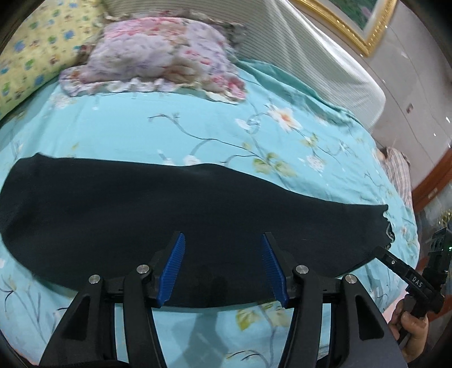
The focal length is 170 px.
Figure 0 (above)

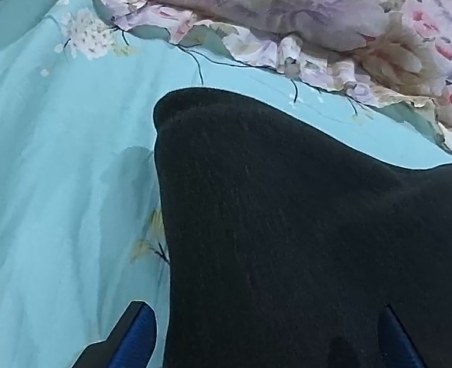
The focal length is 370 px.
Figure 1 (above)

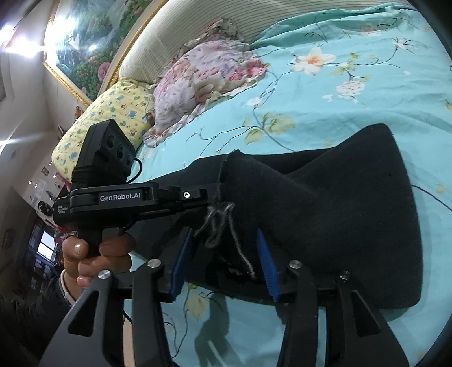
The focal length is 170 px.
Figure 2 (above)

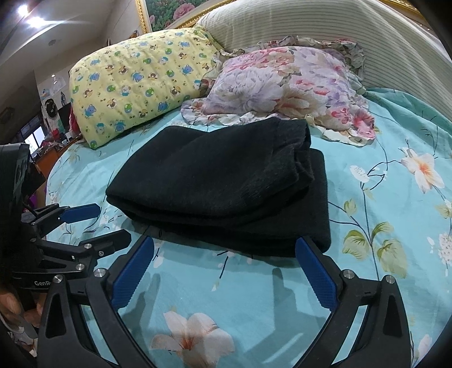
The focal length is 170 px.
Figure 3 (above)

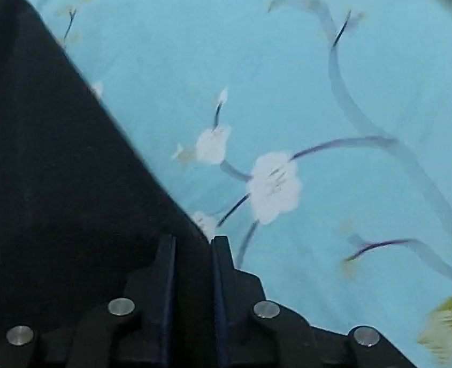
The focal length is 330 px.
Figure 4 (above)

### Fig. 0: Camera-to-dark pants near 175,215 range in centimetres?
18

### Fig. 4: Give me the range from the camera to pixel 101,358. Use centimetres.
6

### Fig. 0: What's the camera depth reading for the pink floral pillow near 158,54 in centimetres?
28

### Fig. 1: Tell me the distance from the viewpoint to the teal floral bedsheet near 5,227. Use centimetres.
16

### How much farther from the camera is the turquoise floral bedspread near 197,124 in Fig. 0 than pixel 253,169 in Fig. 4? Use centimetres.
14

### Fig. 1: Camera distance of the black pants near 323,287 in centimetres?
13

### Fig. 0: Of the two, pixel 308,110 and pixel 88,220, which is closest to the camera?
pixel 88,220

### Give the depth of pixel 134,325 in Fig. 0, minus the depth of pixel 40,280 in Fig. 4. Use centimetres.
-8

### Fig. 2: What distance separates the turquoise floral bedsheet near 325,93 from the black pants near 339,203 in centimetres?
19

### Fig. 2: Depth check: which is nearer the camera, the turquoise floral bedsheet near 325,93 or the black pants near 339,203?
black pants

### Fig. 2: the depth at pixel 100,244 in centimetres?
12

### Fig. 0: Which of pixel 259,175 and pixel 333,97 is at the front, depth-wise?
pixel 259,175

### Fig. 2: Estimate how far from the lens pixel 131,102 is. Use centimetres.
59

